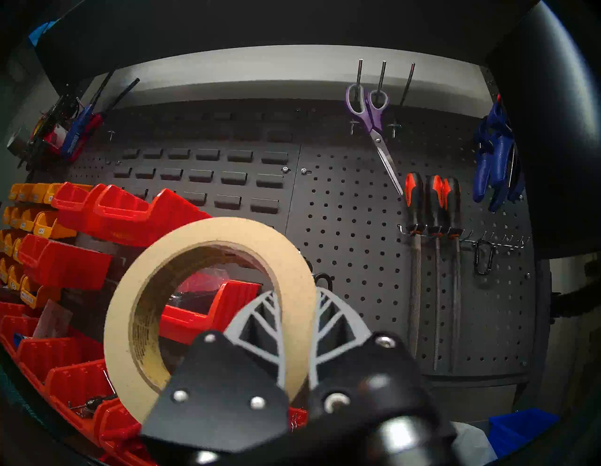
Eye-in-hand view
**Say the depth of the spot at (369, 231).**
about 38.3 cm

**Check if the spot at (190, 372) is closer to camera than the spot at (137, 52). (yes/no)**
yes

**between the spot at (163, 137) and the spot at (454, 71) which is further from camera**
the spot at (454, 71)

